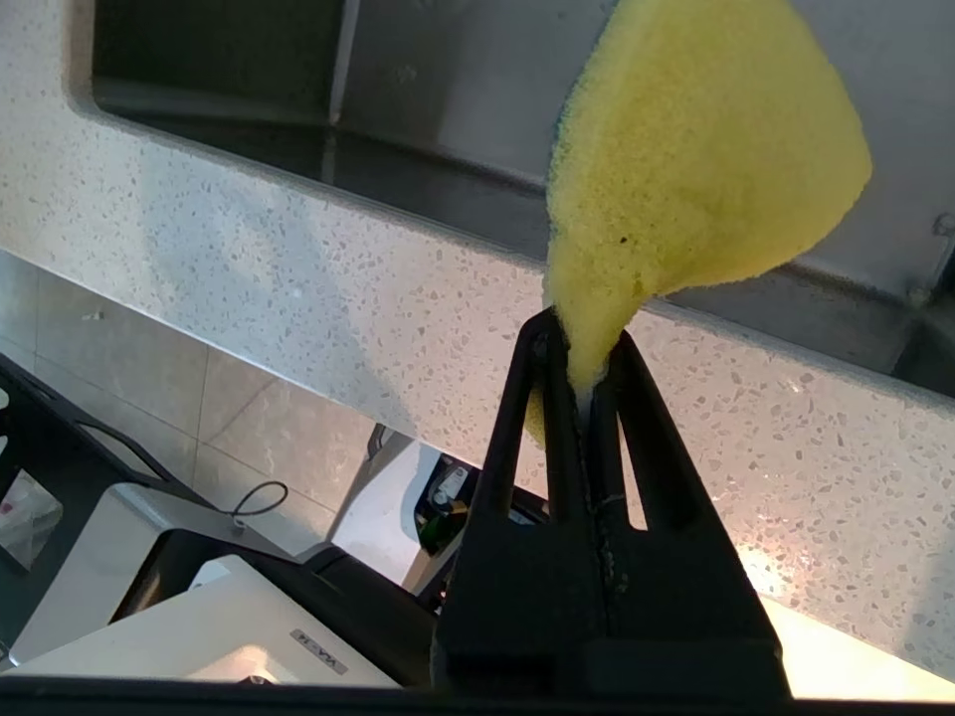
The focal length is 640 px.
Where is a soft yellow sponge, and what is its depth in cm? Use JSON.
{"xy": [711, 167], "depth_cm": 10.2}
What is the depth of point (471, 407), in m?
0.300
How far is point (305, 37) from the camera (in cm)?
48.2
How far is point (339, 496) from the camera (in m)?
1.525
